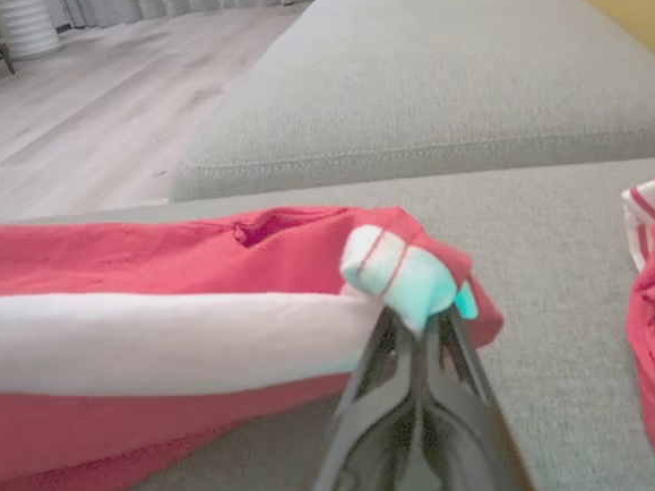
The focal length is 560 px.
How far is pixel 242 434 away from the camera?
196 millimetres

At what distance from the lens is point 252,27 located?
2.888 metres

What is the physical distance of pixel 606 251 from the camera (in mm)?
249

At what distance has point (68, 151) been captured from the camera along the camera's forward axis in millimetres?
1747

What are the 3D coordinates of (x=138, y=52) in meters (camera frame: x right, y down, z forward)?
(-0.866, -0.898, 2.793)

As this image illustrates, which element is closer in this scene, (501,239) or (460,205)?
(501,239)

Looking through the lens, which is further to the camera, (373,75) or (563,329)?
(373,75)

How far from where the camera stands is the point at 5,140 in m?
1.924

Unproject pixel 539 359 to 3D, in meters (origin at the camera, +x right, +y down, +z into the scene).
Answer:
(0.078, 0.042, 0.197)

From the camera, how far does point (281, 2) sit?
3421mm

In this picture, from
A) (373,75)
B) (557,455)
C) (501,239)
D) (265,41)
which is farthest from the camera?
(265,41)

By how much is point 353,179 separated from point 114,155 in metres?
1.261

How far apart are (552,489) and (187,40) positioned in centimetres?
300.8

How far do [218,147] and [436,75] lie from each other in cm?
23.6

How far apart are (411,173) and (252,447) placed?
375mm

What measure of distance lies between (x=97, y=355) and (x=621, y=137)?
0.499m

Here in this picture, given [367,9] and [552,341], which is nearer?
[552,341]

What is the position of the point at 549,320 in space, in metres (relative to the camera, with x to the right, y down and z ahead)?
(0.089, 0.030, 0.214)

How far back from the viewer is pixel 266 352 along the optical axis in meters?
0.109

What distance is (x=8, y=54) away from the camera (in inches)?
109.12

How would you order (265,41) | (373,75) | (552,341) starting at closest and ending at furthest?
(552,341)
(373,75)
(265,41)

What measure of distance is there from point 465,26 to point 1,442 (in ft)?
2.371

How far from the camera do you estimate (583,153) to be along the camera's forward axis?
1.607 feet
